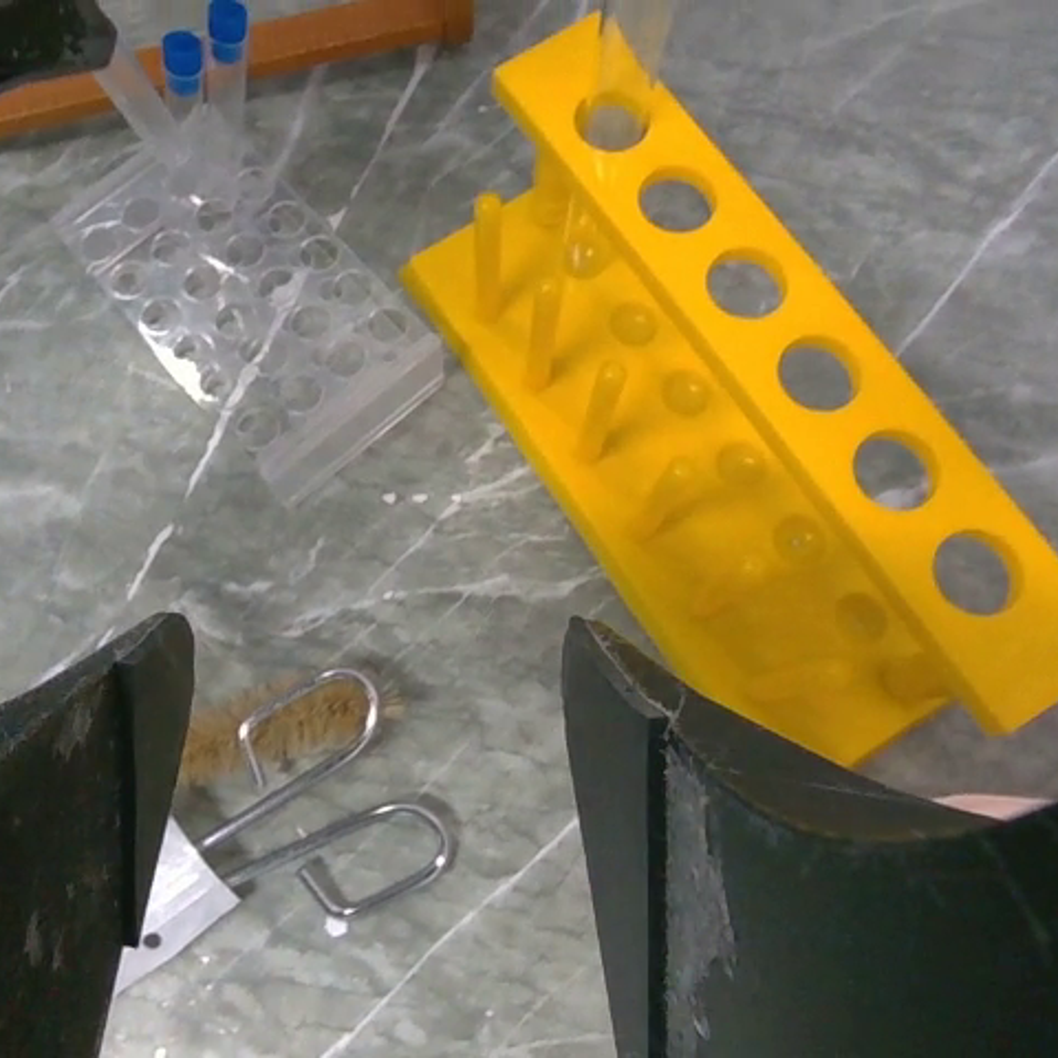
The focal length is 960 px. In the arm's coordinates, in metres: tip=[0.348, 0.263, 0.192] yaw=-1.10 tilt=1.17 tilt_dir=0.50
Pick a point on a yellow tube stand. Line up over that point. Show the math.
Yellow tube stand: pixel (763, 422)
Where the gripper would land: (430, 737)
Error right in the image ≈ 0.093 m
Error up in the image ≈ 0.074 m
Image right, in the arm's axes = (cos(yaw), sin(yaw)) = (cos(-1.10), sin(-1.10)) = (0.454, -0.891)
Image up, in the arm's axes = (-sin(yaw), cos(yaw)) = (0.891, 0.454)
Move = error right · image right + error up · image up = 0.093 · (0.454, -0.891) + 0.074 · (0.891, 0.454) = (0.108, -0.049) m
Target = tip + move = (0.348, 0.263) + (0.108, -0.049) = (0.456, 0.214) m
Distance to move = √(0.108² + (-0.049)²) = 0.119 m
Lined up before moving (within 0.02 m)? 0.119 ≥ 0.02, so no
